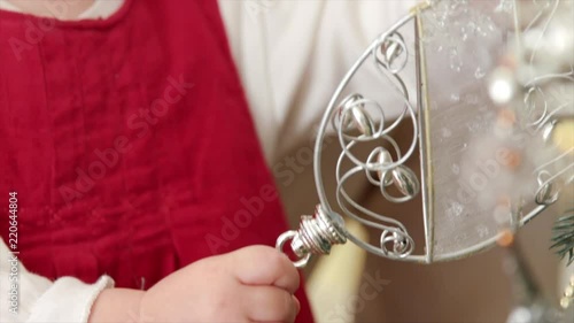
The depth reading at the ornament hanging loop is 46.4 cm.
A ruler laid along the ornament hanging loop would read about 3.0 cm.
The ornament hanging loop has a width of 1.9 cm.
